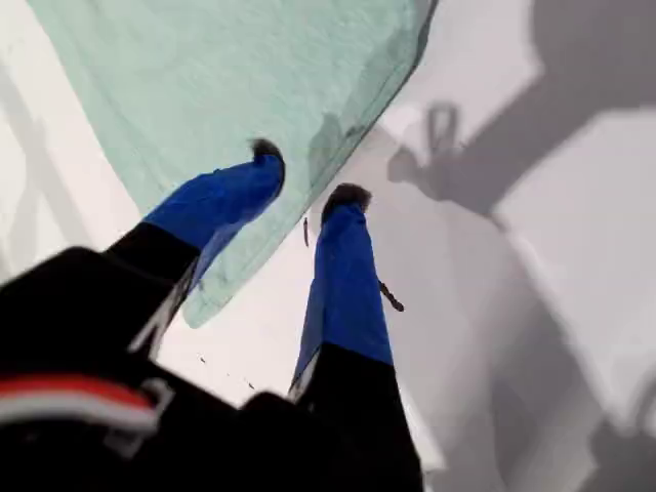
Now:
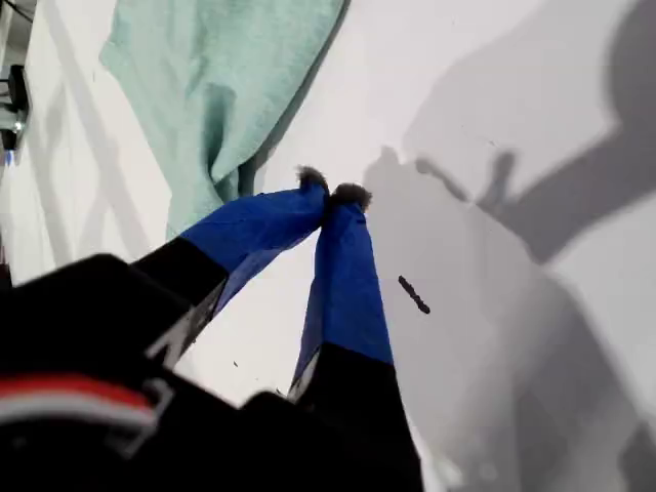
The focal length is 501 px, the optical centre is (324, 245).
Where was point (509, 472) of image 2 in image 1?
[487, 455]
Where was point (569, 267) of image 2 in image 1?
[539, 266]
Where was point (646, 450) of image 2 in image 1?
[613, 434]
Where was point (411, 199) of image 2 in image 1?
[380, 198]
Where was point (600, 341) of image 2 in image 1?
[569, 336]
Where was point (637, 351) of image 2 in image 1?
[604, 345]
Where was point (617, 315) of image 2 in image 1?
[585, 312]
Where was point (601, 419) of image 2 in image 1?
[571, 407]
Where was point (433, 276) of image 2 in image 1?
[405, 274]
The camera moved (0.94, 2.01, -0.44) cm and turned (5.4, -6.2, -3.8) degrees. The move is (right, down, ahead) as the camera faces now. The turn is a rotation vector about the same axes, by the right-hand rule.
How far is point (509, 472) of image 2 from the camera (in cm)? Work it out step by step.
Same point in image 1: (487, 455)
Lens distortion: small
Without the rotation = (487, 455) rotated by (-5.4, 6.2, 3.8) degrees = (541, 537)
Shift in y = 537 - 472 = 65 px
Pixels from centre = 537 - 245 = 292 px
Depth = (focal length × move down - pixels from centre × move ahead) / shift = (501 × 2.01 - 292 × (-0.44)) / 65 = (1007.01 - (-128.48)) / 65 = 1135.49 / 65 = 17.5 cm
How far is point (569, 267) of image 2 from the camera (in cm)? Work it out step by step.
Same point in image 1: (539, 266)
Lens distortion: small
Without the rotation = (539, 266) rotated by (-5.4, 6.2, 3.8) degrees = (606, 333)
Shift in y = 333 - 267 = 66 px
Pixels from centre = 333 - 245 = 88 px
Depth = (focal length × move down - pixels from centre × move ahead) / shift = (501 × 2.01 - 88 × (-0.44)) / 66 = (1007.01 - (-38.72)) / 66 = 1045.73 / 66 = 15.8 cm
